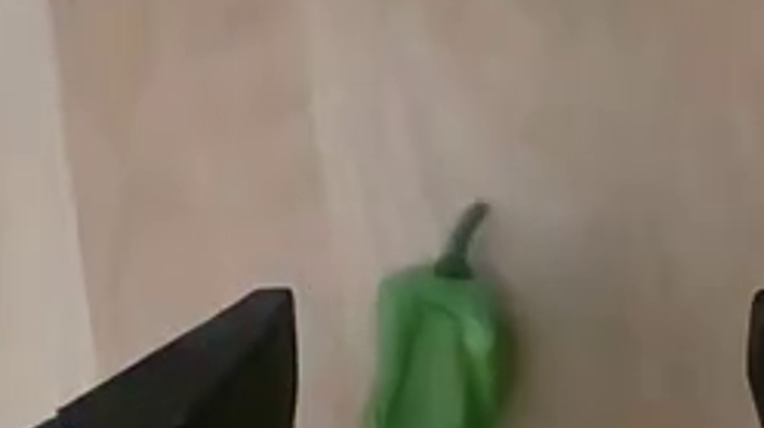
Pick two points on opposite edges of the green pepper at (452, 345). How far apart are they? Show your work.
Actual size ≈ 2.2 cm
Opposite edges: (376, 337), (511, 352)
Size in the image = √((511 − 376)² + (352 − 337)²) = 136 px
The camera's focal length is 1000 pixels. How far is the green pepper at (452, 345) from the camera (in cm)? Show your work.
Distance = focal length × actual size / size in the image = 1000 × 2.2 / 136 = 16.2 cm
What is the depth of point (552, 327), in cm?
17.5
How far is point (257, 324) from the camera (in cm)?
9.5
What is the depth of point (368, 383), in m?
0.178
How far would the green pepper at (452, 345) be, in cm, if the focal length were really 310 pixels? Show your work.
Distance = focal length × actual size / size in the image = 310 × 2.2 / 136 = 5.0 cm
